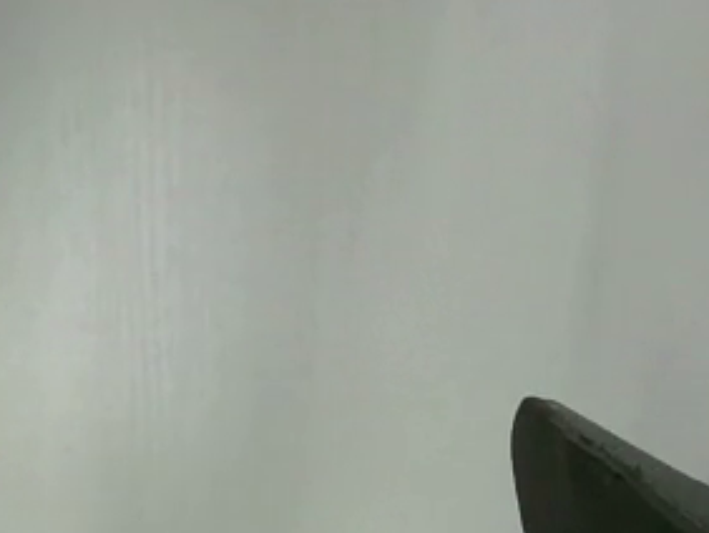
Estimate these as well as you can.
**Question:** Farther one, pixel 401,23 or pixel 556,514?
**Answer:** pixel 401,23

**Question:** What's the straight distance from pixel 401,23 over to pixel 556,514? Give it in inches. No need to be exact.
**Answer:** roughly 9 inches

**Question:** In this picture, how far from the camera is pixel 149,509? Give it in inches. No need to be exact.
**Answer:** roughly 13 inches

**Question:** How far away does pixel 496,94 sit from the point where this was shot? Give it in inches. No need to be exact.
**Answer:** roughly 15 inches

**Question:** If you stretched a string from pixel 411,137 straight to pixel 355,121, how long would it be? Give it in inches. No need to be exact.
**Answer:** roughly 1 inch

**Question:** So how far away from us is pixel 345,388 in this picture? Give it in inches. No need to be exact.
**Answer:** roughly 14 inches

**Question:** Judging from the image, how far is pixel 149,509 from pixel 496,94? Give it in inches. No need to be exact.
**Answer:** roughly 8 inches

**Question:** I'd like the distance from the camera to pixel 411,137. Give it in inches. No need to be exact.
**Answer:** roughly 14 inches

